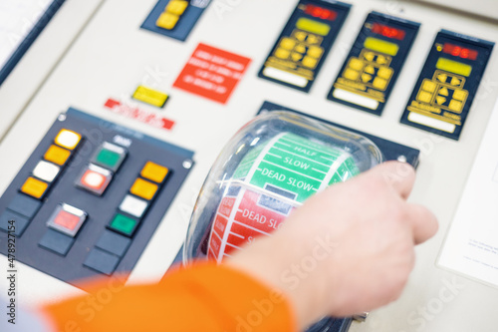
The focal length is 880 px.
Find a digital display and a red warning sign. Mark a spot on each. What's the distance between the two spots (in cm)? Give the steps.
Digital display: pixel (447, 84), depth ≈ 82.9 cm
Red warning sign: pixel (212, 73), depth ≈ 87.5 cm
Gap across the image ≈ 22.5 cm
Depth gap = 87.5 - 82.9 = 4.6 cm
Straight-line distance = √(gap across the image² + depth gap²) = √(22.5² + 4.6²) = 23.0 cm
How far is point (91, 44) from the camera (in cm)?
90.7
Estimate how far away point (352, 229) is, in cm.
63.4
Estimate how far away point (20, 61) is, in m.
0.879
